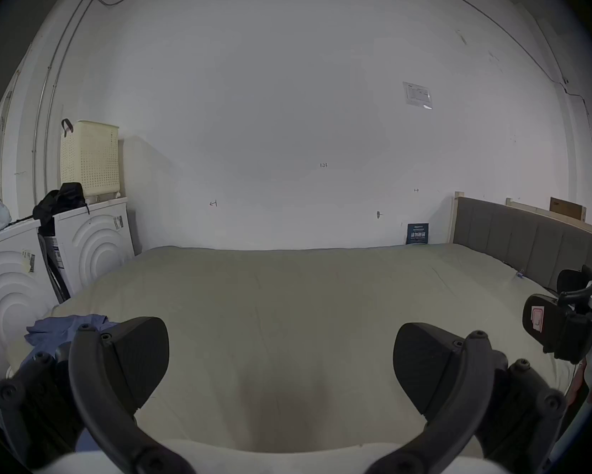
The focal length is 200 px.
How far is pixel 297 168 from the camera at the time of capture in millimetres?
1056

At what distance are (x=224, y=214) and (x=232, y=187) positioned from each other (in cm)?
16.9

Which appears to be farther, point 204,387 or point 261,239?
point 261,239

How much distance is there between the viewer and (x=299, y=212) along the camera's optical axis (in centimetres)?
112.2

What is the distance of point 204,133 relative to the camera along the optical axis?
97.3 cm

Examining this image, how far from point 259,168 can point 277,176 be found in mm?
109

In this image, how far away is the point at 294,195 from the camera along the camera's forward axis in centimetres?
109.6

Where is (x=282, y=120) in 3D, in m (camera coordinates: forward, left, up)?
(0.977, 0.066, 0.635)

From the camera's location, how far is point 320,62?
877 mm

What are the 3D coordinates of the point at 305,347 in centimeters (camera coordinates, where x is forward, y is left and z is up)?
(42.7, -2.4, -25.8)

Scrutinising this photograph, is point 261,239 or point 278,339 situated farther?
point 261,239

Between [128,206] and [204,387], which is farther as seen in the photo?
[128,206]

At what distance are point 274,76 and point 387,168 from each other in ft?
2.77

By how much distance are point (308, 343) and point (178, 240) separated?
1079 mm

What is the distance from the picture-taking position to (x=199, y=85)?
0.88 metres

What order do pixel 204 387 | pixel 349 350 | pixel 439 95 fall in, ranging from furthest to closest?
1. pixel 439 95
2. pixel 349 350
3. pixel 204 387

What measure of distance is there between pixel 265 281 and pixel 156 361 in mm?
700

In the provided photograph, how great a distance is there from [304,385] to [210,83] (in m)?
1.41

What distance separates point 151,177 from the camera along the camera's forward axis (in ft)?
3.37

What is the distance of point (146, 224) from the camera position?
1.11 meters

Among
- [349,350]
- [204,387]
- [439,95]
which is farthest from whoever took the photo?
[439,95]

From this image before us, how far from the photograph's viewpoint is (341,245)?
3.879 ft

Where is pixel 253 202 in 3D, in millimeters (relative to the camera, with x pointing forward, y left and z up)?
(1098, 237, 195)
